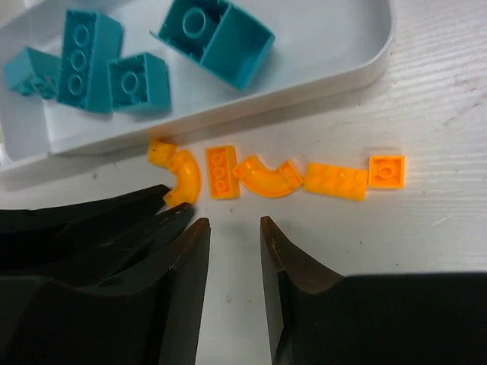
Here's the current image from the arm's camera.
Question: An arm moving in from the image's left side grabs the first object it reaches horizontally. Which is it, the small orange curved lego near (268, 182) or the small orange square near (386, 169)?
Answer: the small orange curved lego

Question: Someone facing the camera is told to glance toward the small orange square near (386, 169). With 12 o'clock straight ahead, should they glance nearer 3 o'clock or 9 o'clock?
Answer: 9 o'clock

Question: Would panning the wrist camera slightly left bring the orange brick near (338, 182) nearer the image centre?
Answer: no

